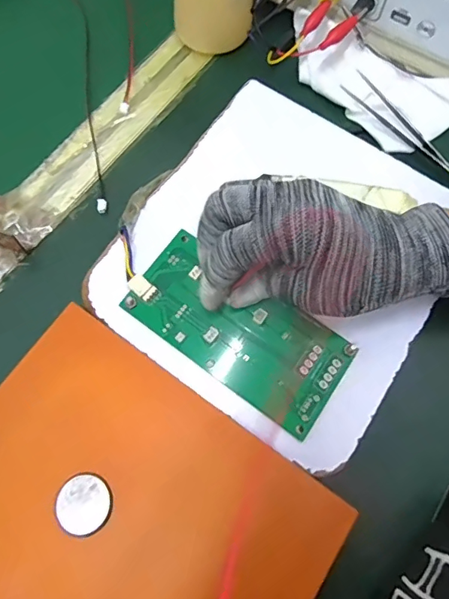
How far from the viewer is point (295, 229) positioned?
233 mm

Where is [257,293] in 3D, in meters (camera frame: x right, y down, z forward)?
(0.020, -0.004, 0.278)

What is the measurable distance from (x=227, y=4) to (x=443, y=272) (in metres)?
0.246

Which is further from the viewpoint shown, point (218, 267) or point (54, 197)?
point (54, 197)

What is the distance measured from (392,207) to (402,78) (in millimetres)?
118

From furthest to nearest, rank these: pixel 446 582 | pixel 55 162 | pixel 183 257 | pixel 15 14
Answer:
1. pixel 15 14
2. pixel 55 162
3. pixel 183 257
4. pixel 446 582

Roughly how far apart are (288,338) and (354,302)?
52 mm

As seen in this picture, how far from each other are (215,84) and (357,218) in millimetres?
197

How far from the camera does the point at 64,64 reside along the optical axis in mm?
490

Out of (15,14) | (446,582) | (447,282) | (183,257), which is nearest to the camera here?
(446,582)

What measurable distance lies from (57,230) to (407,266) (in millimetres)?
230

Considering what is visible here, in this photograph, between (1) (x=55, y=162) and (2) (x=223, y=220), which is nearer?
(2) (x=223, y=220)

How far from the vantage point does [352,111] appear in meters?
0.353

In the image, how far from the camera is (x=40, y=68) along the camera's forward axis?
19.17 inches

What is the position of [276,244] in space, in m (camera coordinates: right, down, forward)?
(0.026, -0.029, 0.238)

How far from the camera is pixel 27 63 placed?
0.481m

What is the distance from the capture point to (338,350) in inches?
11.42

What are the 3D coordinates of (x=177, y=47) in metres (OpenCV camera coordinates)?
(-0.039, -0.213, 0.379)

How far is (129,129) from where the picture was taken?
1.157 feet

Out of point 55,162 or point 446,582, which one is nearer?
point 446,582

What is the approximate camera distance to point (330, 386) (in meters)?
0.284

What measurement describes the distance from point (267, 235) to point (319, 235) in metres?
0.026

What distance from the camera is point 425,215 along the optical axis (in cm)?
26.6
